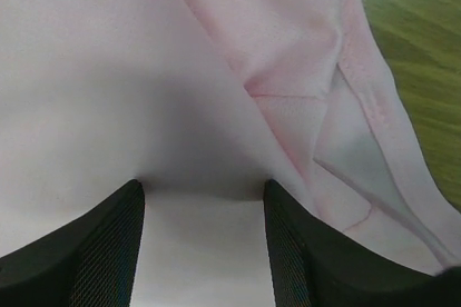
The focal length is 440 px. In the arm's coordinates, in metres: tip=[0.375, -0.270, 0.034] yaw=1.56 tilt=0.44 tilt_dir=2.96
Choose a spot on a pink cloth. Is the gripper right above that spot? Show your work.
Pink cloth: at (80, 29)
Spot straight below the gripper: (201, 182)
Offset right in the picture ≈ -0.035 m
Offset up in the picture ≈ 0.053 m
Picture right, in the arm's axes = (cos(yaw), sin(yaw)) = (cos(1.56), sin(1.56)) = (0.011, 1.000)
Picture up, in the arm's axes = (-sin(yaw), cos(yaw)) = (-1.000, 0.011)
Move = offset right × picture right + offset up × picture up = -0.035 × (0.011, 1.000) + 0.053 × (-1.000, 0.011) = (-0.053, -0.034) m
Goal = tip + move = (0.375, -0.270) + (-0.053, -0.034) = (0.322, -0.304) m
Distance to move = √((-0.053)² + (-0.034)²) = 0.063 m
Lined up (within 0.02 m)? 0.063 ≥ 0.02, so no
